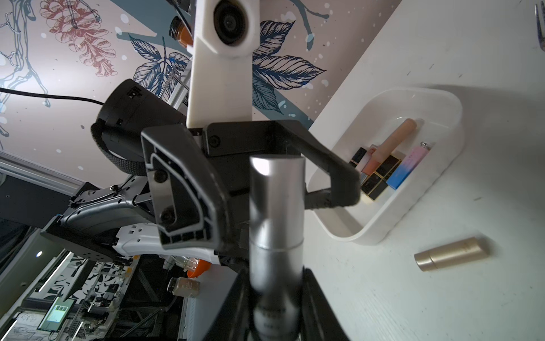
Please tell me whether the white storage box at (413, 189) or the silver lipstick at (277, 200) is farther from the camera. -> the white storage box
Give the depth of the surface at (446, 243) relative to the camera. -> approximately 23.3 centimeters
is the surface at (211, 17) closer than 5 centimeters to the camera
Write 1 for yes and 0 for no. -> 0
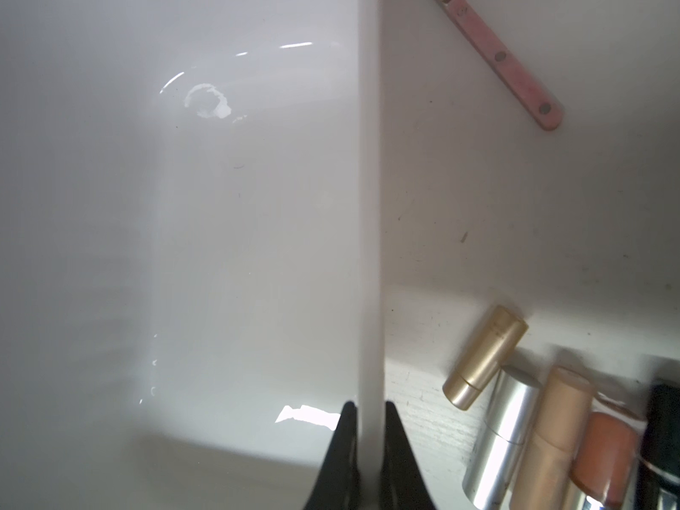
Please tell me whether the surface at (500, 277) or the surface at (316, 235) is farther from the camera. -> the surface at (500, 277)
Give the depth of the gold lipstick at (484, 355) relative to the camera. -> approximately 16.4 centimeters
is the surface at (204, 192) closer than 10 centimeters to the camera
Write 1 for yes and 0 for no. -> 0
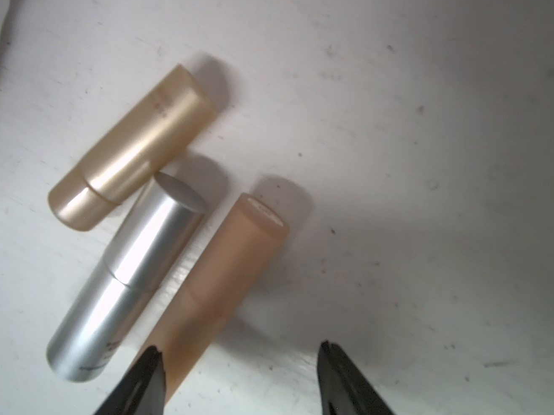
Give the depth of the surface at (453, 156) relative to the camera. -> approximately 10.7 centimeters
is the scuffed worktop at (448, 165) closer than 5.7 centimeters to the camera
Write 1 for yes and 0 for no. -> 0
